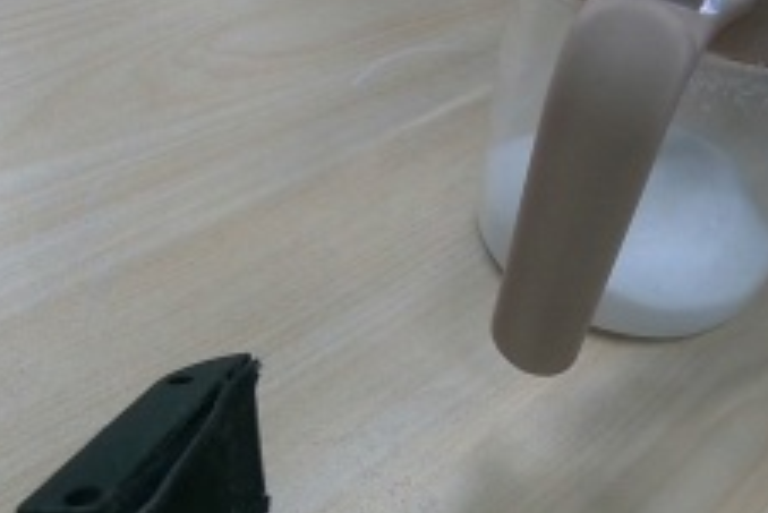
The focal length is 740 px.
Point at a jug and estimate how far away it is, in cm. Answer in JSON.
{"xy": [742, 120], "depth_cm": 13.2}
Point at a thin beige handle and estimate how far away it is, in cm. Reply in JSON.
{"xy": [637, 42], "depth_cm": 9.9}
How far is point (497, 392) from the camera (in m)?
0.167
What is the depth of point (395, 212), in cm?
20.0
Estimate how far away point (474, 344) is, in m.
0.175
